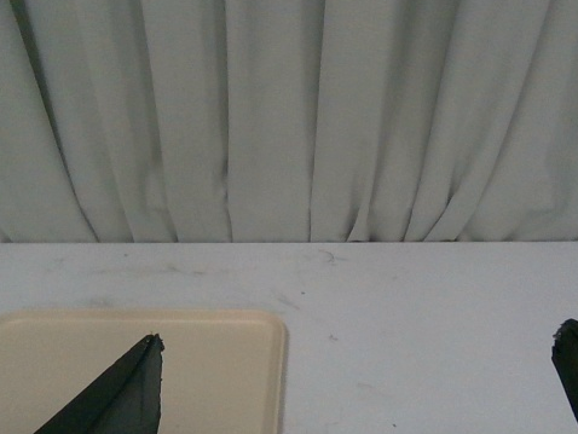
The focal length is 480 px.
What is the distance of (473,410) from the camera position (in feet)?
1.29

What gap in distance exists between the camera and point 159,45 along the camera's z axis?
46.5cm

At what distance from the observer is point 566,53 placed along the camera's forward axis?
1.543 ft

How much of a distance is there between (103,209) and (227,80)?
0.771 ft

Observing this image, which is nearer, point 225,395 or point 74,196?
point 225,395

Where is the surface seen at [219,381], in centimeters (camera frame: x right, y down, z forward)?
(-6.2, 14.6, 42.5)

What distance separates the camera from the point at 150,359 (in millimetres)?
92

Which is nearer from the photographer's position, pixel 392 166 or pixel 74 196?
pixel 392 166

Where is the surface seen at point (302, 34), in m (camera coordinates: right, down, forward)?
(0.014, -0.178, 0.472)

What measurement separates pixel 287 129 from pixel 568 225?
0.38m

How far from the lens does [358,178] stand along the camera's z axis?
1.809 ft

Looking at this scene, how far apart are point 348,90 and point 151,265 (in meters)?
0.31

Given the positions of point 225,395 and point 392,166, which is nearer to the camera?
point 225,395

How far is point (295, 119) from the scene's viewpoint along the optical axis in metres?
0.52

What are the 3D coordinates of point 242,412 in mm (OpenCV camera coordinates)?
(-39, 163, 395)

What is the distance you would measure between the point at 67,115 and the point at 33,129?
4.0 centimetres

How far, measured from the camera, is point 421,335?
474 millimetres

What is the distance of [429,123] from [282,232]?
0.22 m

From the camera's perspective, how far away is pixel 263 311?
1.623ft

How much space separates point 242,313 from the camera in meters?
0.50

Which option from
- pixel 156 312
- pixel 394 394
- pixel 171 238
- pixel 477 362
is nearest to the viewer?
pixel 394 394

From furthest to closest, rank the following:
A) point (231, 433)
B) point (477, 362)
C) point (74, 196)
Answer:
point (74, 196), point (477, 362), point (231, 433)

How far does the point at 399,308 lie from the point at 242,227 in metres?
0.22
